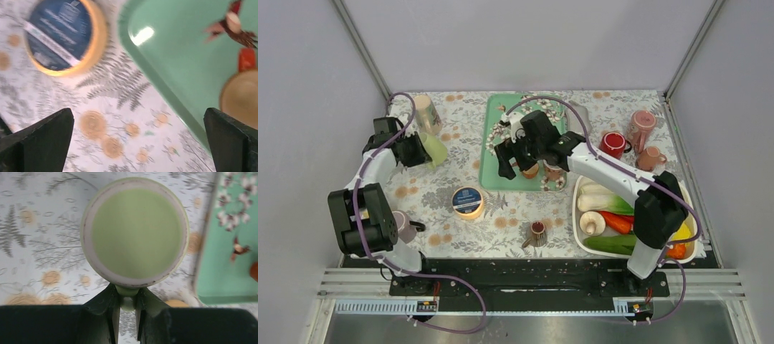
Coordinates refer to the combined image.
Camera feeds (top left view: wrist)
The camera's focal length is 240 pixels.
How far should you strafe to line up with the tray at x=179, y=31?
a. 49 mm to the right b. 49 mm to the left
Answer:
a
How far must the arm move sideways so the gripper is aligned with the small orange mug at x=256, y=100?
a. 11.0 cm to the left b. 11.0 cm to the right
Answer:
b
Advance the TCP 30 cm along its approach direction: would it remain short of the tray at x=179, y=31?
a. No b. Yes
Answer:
a
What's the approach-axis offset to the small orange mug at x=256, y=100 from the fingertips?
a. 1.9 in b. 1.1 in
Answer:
a
